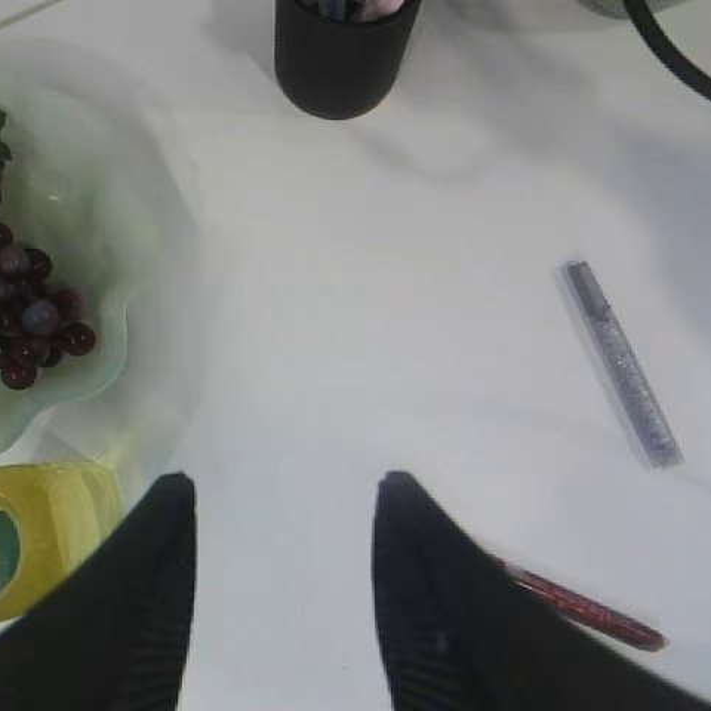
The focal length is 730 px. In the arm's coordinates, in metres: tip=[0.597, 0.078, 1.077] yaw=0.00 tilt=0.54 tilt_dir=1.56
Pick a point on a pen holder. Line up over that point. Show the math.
Pen holder: at (335, 67)
Going straight down, the gripper lands at: (274, 476)
Gap right in the picture ≈ 0.033 m
Gap up in the picture ≈ 0.227 m
Picture right, in the arm's axes = (cos(yaw), sin(yaw)) = (cos(0.00), sin(0.00)) = (1.000, 0.000)
Picture up, in the arm's axes = (-sin(yaw), cos(yaw)) = (0.000, 1.000)
Move = gap right * picture right + gap up * picture up = 0.033 * (1.000, 0.000) + 0.227 * (0.000, 1.000) = (0.033, 0.227) m
Target = tip + move = (0.597, 0.078) + (0.033, 0.227) = (0.630, 0.305) m
Distance to move = sqrt(0.033^2 + 0.227^2) = 0.229 m
Lined up before the move (within 0.02 m)? 0.229 >= 0.02, so no
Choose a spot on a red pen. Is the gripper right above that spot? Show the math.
Red pen: at (594, 615)
Going straight down, the gripper lands at: (274, 476)
Gap right in the picture ≈ 0.179 m
Gap up in the picture ≈ -0.074 m
Picture right, in the arm's axes = (cos(yaw), sin(yaw)) = (cos(0.00), sin(0.00)) = (1.000, 0.000)
Picture up, in the arm's axes = (-sin(yaw), cos(yaw)) = (0.000, 1.000)
Move = gap right * picture right + gap up * picture up = 0.179 * (1.000, 0.000) + (-0.074) * (0.000, 1.000) = (0.179, -0.074) m
Target = tip + move = (0.597, 0.078) + (0.179, -0.074) = (0.776, 0.004) m
Distance to move = sqrt(0.179^2 + (-0.074)^2) = 0.194 m
Lined up (within 0.02 m)? 0.194 >= 0.02, so no
